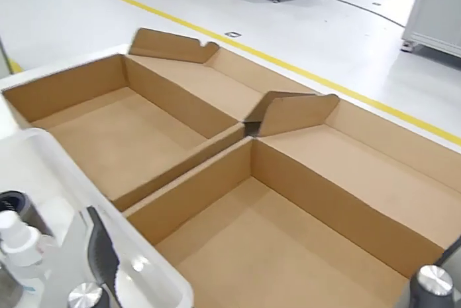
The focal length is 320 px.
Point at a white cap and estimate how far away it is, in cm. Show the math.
Location: (18, 239)
Edge pixels: (8, 210), (29, 264)
Apparent size = sqrt((29 - 8)**2 + (264 - 210)**2) = 58 px
Actual size ~ 4.5 cm
Depth = focal length * actual size / apparent size = 320 * 4.5 / 58 = 24.8 cm
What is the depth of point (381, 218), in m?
0.362
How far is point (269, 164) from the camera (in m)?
0.440
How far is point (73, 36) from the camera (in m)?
2.077
